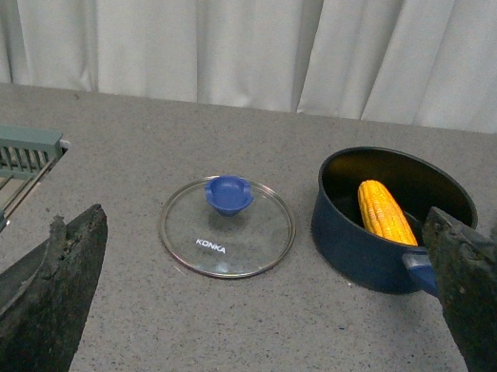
**Question:** A curtain drawn sideways across the camera's view hides the corn sooner than the lid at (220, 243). Was it drawn from the right or left?
**Answer:** right

**Question:** Which way should the camera pan to push the corn further from the centre of the view, left or right?
**Answer:** left

**Question:** Which side edge of the image is the pot at (381, 264) close to, right or left?
**Answer:** right

